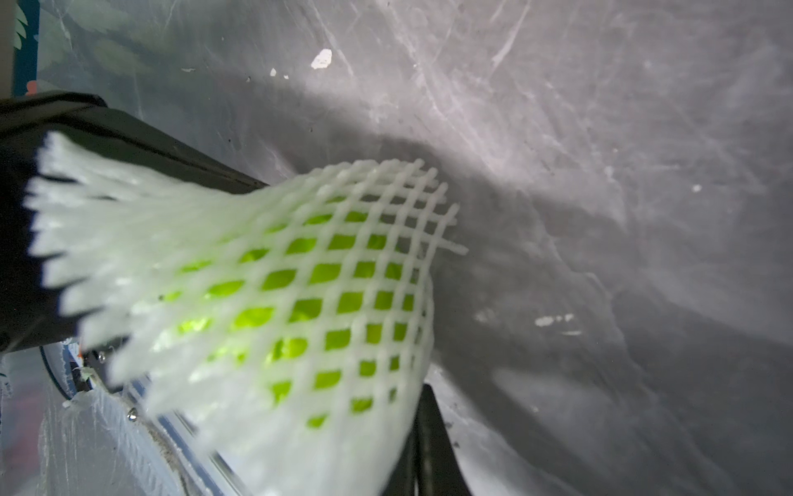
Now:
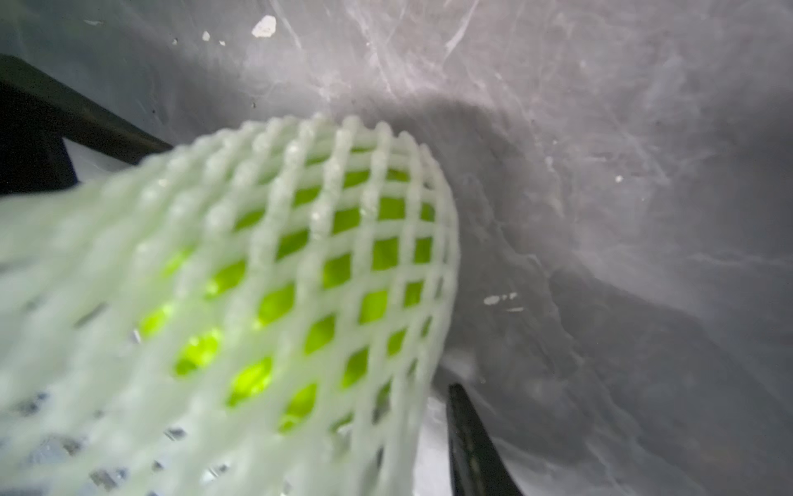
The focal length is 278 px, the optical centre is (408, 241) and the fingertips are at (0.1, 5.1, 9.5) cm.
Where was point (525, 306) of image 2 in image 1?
[583, 329]
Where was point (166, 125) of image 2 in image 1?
[239, 151]
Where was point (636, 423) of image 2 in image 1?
[730, 480]
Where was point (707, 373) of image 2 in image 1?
out of view
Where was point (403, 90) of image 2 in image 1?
[449, 107]
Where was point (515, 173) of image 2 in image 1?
[569, 185]
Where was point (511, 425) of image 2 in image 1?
[569, 464]
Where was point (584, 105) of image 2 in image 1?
[650, 108]
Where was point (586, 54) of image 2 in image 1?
[651, 54]
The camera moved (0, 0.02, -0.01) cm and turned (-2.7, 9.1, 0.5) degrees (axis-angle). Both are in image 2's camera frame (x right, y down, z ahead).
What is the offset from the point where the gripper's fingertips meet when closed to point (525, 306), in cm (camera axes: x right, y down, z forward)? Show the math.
Same point in image 1: (583, 329)
Lens distortion: small
Without the rotation = (583, 329) rotated by (2.7, -9.1, -0.5) degrees = (525, 307)
Shift in y = 307 - 306 = 1 px, too small to triangulate
Depth: about 9.9 cm
Right of the camera: about 4.2 cm
Down from the camera: about 2.1 cm
Offset = (right, down, depth) - fingertips = (4.2, 2.1, 9.9) - (0.1, 5.1, 9.5) = (4.1, -3.0, 0.4) cm
Between the fingers? no
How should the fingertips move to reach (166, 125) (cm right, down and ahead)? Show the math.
Same point in image 1: (239, 151)
Lens distortion: small
Without the rotation = (239, 151) rotated by (2.7, -9.1, -0.5) degrees = (166, 126)
Shift in y = 126 - 125 = 1 px, too small to triangulate
Depth: about 14.7 cm
Right of the camera: about -12.9 cm
Down from the camera: about -5.8 cm
Offset = (right, down, depth) - fingertips = (-12.9, -5.8, 14.7) - (0.1, 5.1, 9.5) = (-13.0, -10.9, 5.2) cm
Between the fingers? no
